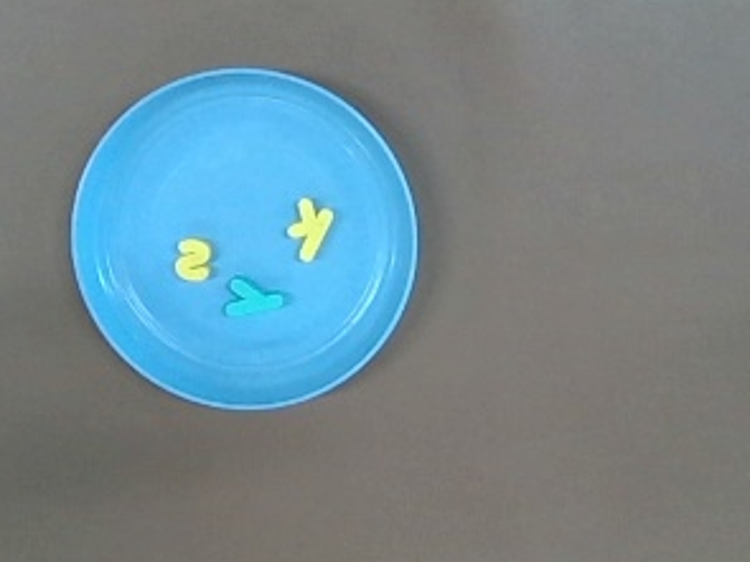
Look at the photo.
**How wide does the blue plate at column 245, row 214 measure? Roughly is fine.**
0.20 metres

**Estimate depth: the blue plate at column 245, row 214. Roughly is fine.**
0.58 metres

